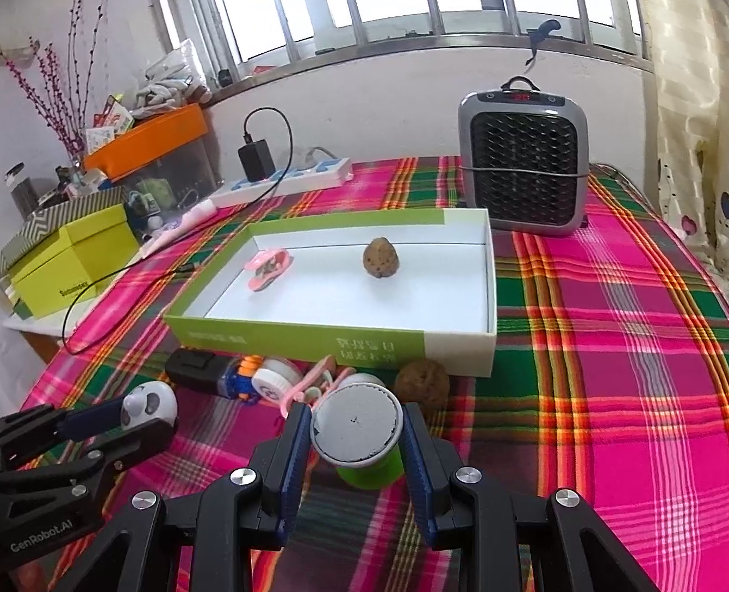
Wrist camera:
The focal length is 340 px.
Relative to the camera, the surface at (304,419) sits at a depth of 105 mm.
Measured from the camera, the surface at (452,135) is 549 mm away.
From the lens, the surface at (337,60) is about 505 mm away.
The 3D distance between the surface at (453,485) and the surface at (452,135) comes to 603 mm.
